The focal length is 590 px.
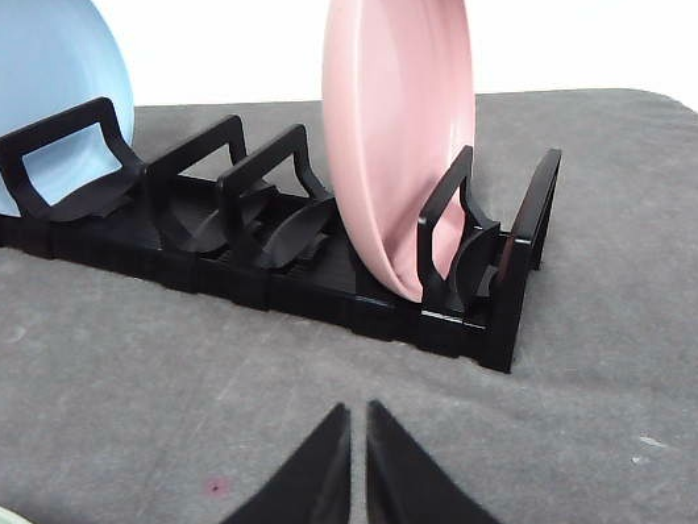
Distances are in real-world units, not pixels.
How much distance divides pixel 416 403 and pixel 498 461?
0.157 feet

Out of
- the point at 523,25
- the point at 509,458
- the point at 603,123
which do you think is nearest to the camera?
the point at 509,458

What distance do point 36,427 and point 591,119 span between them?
59.2cm

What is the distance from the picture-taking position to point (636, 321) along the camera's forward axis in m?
0.340

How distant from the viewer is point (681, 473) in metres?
0.251

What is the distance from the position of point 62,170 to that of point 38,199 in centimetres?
4.3

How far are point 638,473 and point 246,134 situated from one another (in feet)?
1.574

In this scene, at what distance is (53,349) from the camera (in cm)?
32.7

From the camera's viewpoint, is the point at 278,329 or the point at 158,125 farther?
the point at 158,125

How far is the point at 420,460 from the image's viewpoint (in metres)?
0.097

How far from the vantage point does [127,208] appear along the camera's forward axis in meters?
0.450

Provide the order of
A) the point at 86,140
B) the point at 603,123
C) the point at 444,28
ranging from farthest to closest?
the point at 603,123
the point at 86,140
the point at 444,28

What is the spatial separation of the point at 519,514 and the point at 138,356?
8.12 inches

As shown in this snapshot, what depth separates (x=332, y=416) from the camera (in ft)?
0.386

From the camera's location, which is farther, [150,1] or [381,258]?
[150,1]

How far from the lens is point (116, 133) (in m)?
0.469

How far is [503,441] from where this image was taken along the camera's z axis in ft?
0.876

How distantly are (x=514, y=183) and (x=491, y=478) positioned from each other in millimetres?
311

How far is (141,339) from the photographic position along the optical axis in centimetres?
33.3

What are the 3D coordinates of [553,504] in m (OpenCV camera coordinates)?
(0.083, 0.098, 0.239)

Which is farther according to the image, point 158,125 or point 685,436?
point 158,125

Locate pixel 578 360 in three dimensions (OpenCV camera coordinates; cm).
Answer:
(12.2, 5.2, 31.4)

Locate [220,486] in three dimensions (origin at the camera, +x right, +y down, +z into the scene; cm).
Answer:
(-5.4, 9.4, 24.9)
